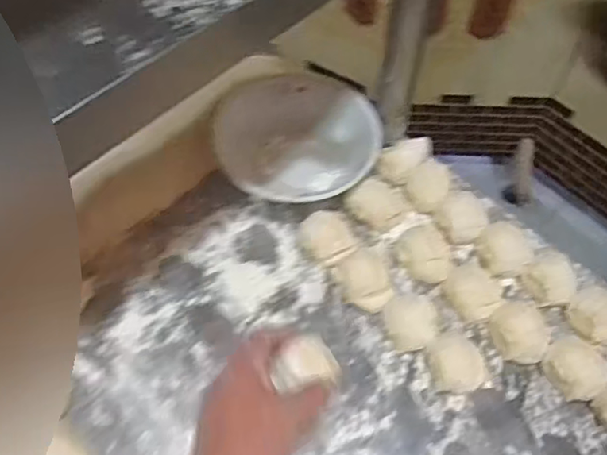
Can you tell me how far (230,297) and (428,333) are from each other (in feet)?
0.619

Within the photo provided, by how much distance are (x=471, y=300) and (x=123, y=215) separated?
13.86 inches

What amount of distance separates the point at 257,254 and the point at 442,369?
0.210 metres

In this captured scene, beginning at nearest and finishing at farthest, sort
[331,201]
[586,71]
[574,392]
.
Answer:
[574,392] < [331,201] < [586,71]

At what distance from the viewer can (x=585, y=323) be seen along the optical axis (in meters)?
0.547

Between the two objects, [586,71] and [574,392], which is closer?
[574,392]

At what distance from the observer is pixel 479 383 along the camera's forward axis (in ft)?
1.696

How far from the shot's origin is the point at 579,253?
159.3 centimetres

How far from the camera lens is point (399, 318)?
55.1cm

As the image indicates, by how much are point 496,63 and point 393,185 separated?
790 millimetres

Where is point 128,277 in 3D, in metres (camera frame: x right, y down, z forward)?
(-0.168, 0.048, 0.591)

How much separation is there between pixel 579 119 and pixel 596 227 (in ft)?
1.127

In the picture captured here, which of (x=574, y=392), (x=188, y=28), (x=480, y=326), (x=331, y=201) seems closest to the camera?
(x=188, y=28)

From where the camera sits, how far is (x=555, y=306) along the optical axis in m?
0.573

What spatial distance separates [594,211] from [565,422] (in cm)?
109.8

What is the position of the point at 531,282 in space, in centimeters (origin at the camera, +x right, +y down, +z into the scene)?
(22.0, 5.3, 57.3)

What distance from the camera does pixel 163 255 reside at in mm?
604

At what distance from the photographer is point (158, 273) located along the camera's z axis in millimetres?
593

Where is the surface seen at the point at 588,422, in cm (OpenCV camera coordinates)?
(25.1, 17.2, 52.0)

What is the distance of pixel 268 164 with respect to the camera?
0.635 meters

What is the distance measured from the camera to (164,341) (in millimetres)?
558

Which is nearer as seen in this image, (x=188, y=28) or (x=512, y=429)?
(x=188, y=28)

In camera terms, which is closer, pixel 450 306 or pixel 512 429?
pixel 512 429
